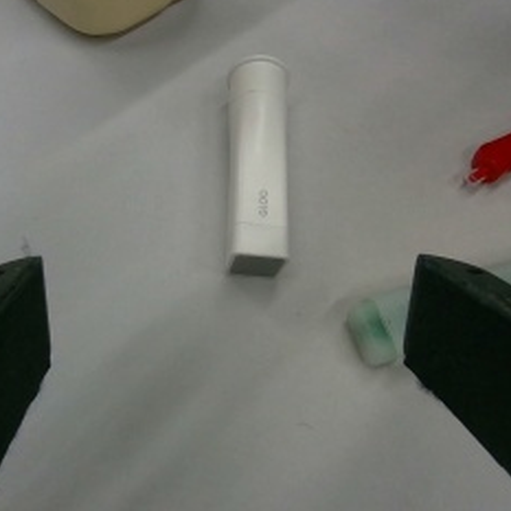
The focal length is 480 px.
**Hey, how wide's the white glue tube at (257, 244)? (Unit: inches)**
About 0.8 in.

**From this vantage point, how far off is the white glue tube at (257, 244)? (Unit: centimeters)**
About 16.1 cm.

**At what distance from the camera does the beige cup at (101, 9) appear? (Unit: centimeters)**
About 20.5 cm.

